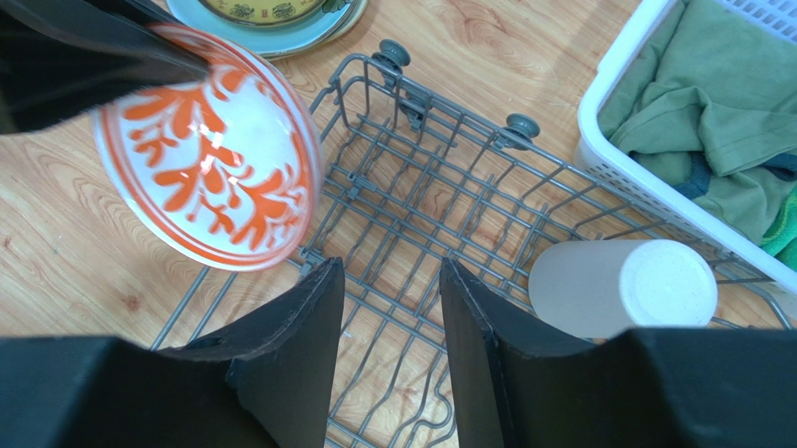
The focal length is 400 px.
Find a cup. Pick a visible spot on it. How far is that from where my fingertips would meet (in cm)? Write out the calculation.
Where the fingertips would meet: pixel (391, 268), depth: about 14.9 cm
Cup: pixel (615, 285), depth: about 24.5 cm
Ahead = object depth - fingertip depth = 24.5 - 14.9 = 9.6 cm
Right of the fingertips: about 13.7 cm
Down from the fingertips: about 2.1 cm
Distance = sqrt(ahead^2 + right^2 + down^2) = sqrt(9.6^2 + 13.7^2 + 2.1^2) = 16.9 cm
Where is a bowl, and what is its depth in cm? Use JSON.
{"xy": [208, 147], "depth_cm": 22.5}
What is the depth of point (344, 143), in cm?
40.4
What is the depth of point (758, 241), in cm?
32.6
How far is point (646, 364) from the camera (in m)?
0.033
